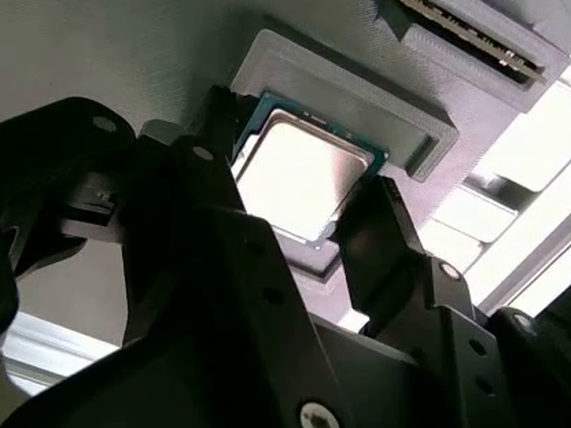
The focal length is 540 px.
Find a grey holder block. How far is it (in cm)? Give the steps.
Position in the image: (287, 65)
Edges: (248, 53), (448, 150)
Apparent size = √((448 - 248)² + (150 - 53)²) = 222 px
Physical size ≈ 5.8 cm
Depth = focal length · physical size / apparent size = 540 · 5.8 / 222 = 14.1 cm
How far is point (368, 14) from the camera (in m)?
0.134
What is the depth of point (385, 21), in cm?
13.4
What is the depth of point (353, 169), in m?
0.143
